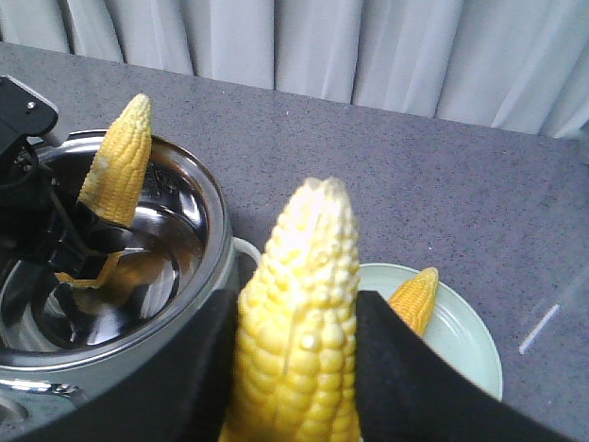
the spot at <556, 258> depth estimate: 559 millimeters.
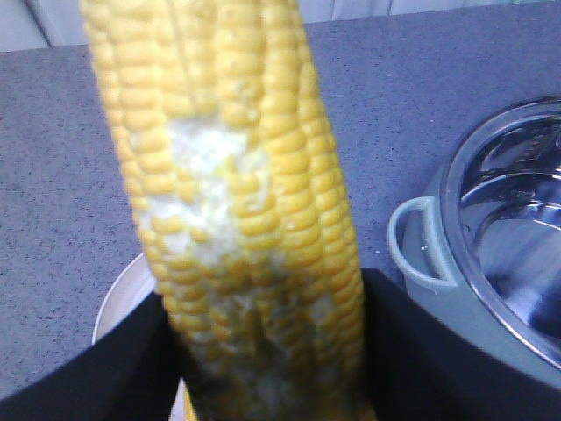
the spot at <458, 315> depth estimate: 315 millimeters.
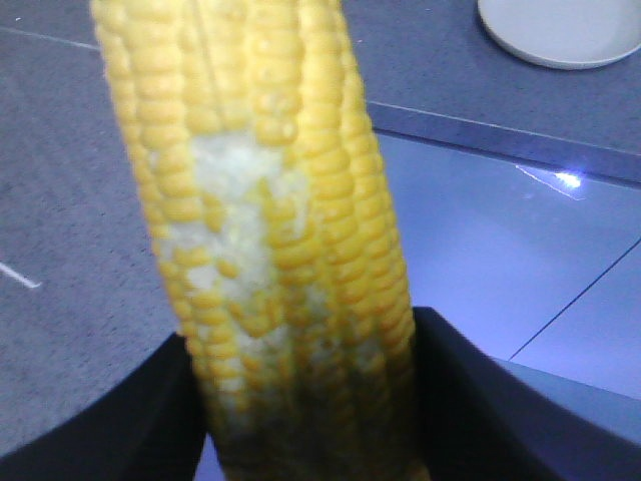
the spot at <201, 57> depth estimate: 85 millimeters.
